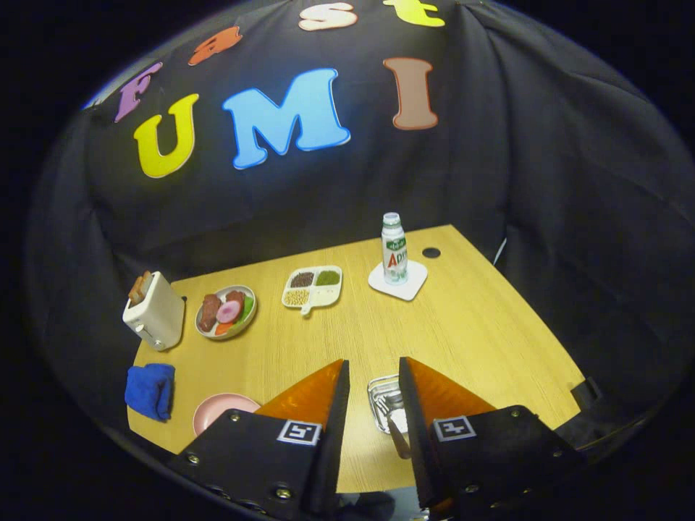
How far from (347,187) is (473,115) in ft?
1.712

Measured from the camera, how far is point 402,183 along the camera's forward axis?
719mm

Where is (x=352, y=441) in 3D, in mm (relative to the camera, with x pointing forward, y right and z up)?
(275, -4, -333)

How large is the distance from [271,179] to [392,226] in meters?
0.422

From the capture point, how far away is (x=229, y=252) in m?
0.801

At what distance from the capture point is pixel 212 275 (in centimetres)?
84.8

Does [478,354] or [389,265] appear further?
[389,265]

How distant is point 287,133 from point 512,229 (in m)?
0.861

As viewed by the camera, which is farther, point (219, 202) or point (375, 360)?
point (219, 202)

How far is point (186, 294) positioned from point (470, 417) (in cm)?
97.6

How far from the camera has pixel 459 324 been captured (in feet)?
1.514

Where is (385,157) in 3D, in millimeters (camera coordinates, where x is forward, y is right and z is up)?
(662, 108, 366)

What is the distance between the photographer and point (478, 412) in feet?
0.227

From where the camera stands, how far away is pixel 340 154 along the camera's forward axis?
2.111ft

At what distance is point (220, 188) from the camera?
656 millimetres

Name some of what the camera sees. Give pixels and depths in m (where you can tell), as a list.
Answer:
- coaster (411, 284): 0.594 m
- pink plate (217, 411)
- blue cloth (150, 391)
- toaster (154, 312)
- bottle (394, 246): 0.521 m
- slim handle (399, 438)

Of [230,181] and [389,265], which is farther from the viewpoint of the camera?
[230,181]

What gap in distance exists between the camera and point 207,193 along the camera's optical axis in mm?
657
